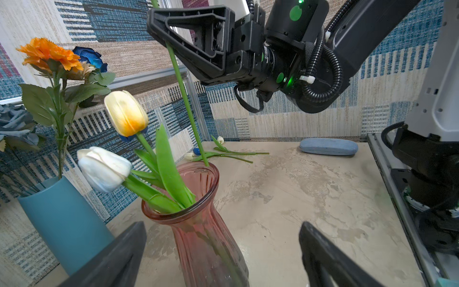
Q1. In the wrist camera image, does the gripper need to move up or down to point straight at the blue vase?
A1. down

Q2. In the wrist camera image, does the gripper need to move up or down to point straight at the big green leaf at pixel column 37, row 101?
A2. up

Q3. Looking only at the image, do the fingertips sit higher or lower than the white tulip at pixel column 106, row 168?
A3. Lower

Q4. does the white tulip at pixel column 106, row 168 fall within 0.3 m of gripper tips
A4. Yes

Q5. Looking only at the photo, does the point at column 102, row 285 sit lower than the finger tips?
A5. Yes

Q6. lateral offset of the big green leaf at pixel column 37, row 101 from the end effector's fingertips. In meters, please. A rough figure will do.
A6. left by 0.35

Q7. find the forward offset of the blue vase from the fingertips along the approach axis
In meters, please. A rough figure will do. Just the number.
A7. 0.16

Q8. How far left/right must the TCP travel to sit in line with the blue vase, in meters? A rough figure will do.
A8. left by 0.30

